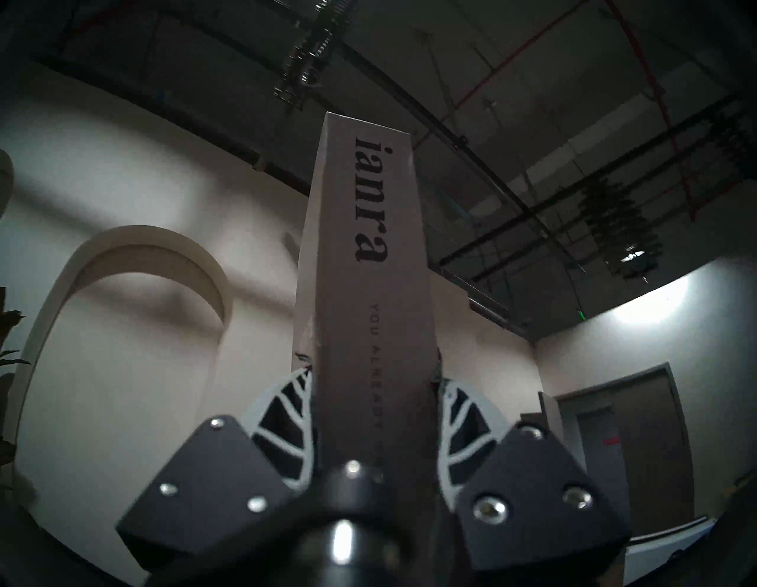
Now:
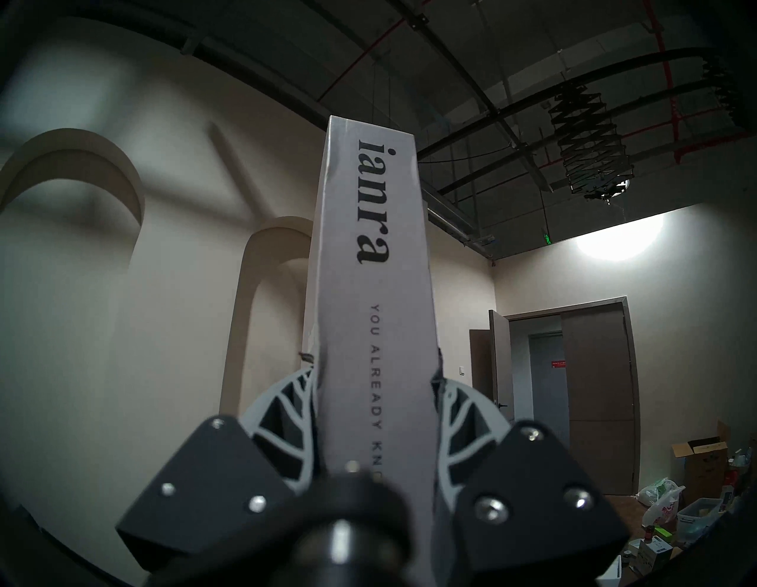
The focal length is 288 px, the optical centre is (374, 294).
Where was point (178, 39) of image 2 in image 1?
[253, 157]
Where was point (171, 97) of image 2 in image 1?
[250, 209]
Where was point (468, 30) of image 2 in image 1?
[486, 134]
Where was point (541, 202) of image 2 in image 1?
[569, 280]
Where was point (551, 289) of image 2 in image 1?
[593, 364]
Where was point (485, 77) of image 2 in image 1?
[504, 173]
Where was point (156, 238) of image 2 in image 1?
[244, 335]
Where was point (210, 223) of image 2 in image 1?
[289, 321]
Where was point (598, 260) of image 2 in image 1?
[634, 329]
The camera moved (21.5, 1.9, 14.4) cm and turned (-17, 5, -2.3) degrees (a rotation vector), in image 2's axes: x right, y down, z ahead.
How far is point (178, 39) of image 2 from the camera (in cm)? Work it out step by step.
Same point in image 1: (253, 157)
Lens distortion: too large to triangulate
Depth ≈ 132.5 cm
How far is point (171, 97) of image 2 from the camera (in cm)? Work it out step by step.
Same point in image 1: (250, 209)
Lens distortion: too large to triangulate
Depth ≈ 131.8 cm
